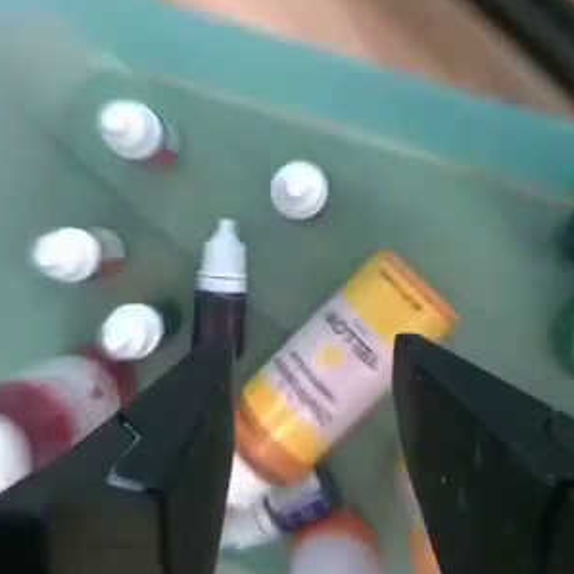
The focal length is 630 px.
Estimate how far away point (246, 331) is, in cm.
23.1
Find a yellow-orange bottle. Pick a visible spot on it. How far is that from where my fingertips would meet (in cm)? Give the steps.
Where the fingertips would meet: pixel (329, 369), depth ≈ 10.9 cm
Yellow-orange bottle: pixel (319, 382), depth ≈ 19.5 cm
Forward = object depth - fingertip depth = 19.5 - 10.9 = 8.6 cm
Right of the fingertips ≈ 0.5 cm
Down from the fingertips ≈ 1.9 cm
Distance = sqrt(forward^2 + right^2 + down^2) = sqrt(8.6^2 + 0.5^2 + 1.9^2) = 8.8 cm
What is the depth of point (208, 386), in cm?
8.3
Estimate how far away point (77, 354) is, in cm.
23.4
